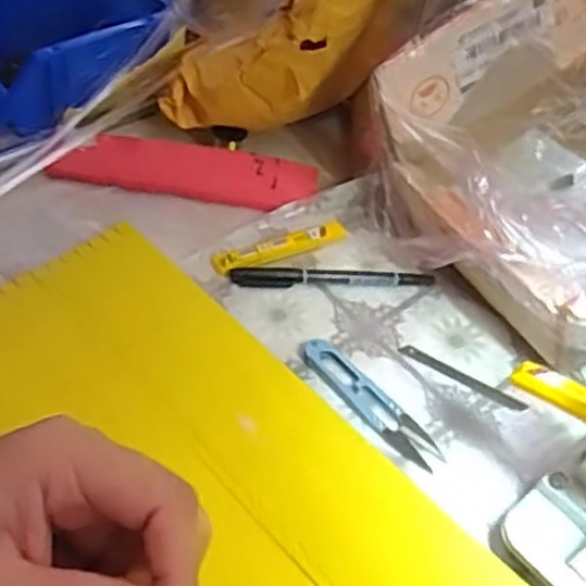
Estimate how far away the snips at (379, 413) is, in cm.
46.8
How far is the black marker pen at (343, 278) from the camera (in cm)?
53.9
